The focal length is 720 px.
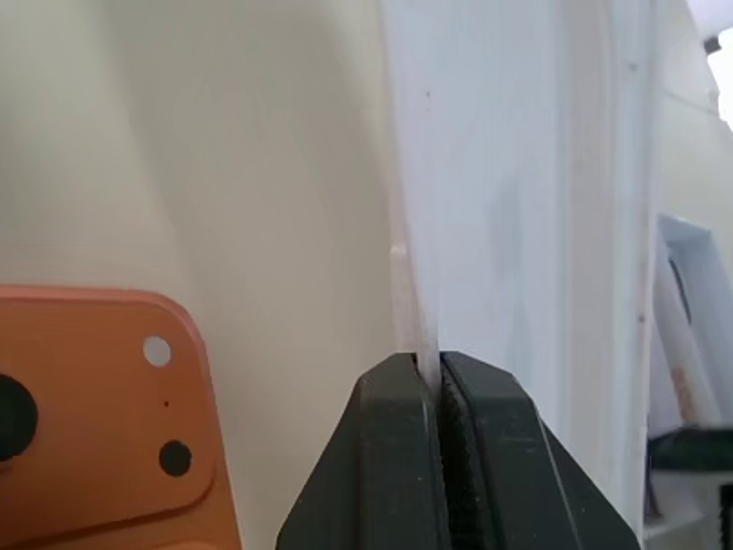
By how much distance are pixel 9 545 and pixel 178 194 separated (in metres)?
0.087

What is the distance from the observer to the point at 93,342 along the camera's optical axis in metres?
0.128

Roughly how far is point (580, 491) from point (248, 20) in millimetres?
179

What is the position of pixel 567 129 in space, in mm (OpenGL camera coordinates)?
(44, 32, -159)

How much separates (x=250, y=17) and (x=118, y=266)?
95 millimetres

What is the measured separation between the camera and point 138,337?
0.444 ft

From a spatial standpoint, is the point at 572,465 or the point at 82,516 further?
the point at 82,516

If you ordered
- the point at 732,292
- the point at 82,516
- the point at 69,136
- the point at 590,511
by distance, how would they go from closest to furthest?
the point at 590,511, the point at 82,516, the point at 69,136, the point at 732,292

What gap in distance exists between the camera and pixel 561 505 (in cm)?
6.3

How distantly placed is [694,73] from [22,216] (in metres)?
0.656

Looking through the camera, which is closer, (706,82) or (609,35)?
(609,35)

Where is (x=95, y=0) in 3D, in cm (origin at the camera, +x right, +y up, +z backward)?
(-6.4, 6.4, -17.1)

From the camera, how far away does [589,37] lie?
15.8 centimetres

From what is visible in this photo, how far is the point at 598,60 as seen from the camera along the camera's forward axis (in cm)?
15.9

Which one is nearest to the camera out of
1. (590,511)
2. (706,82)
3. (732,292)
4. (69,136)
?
(590,511)

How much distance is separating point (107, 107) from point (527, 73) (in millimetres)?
92

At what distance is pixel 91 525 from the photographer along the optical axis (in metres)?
0.118

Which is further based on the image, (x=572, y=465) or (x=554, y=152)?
(x=554, y=152)

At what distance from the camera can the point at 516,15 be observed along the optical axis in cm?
14.1

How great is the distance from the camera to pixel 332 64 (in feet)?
0.761

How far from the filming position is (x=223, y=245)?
173 millimetres

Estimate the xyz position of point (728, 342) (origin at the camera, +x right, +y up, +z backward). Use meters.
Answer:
(0.197, -0.037, -0.390)
